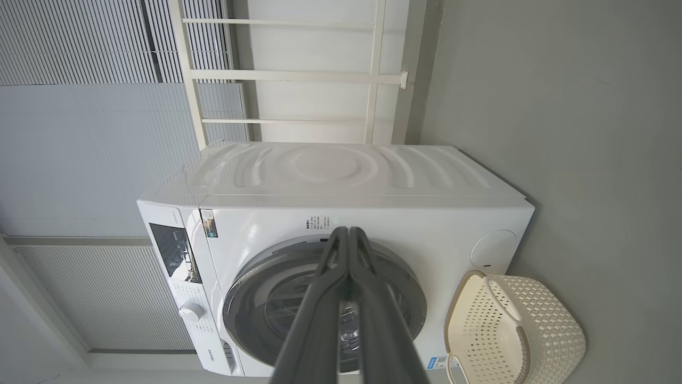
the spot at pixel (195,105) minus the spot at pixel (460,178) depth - 53.8 cm
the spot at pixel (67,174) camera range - 137.3 cm
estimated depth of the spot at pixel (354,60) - 115.9 cm
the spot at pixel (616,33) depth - 37.1 cm
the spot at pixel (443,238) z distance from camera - 53.8 cm
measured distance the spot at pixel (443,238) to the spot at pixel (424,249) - 4.4 cm
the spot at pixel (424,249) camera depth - 54.9 cm
